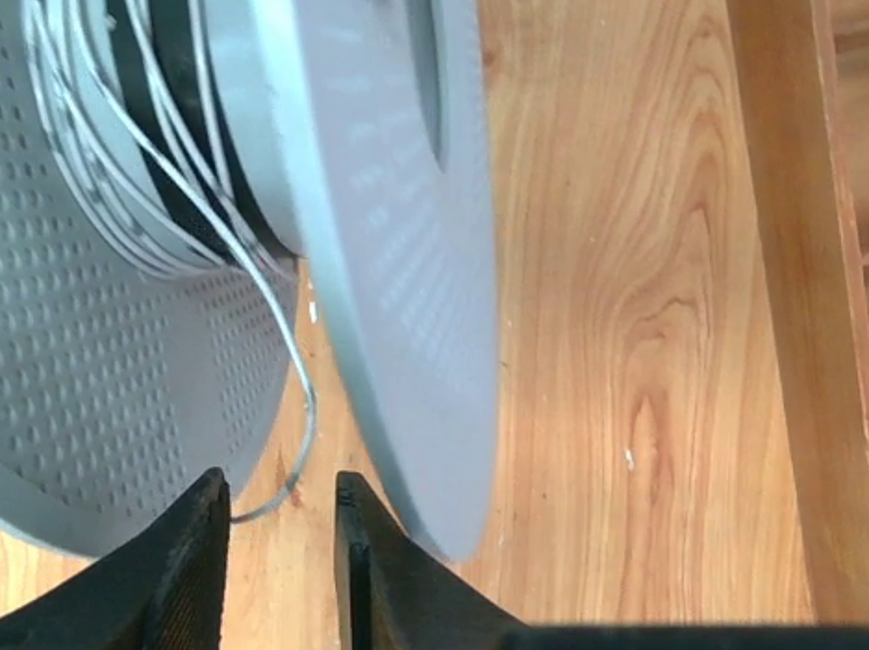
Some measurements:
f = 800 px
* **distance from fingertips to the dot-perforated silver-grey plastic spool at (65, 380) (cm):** 4.4
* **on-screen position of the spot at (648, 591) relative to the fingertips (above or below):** below
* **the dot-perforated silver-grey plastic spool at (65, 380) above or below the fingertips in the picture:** above
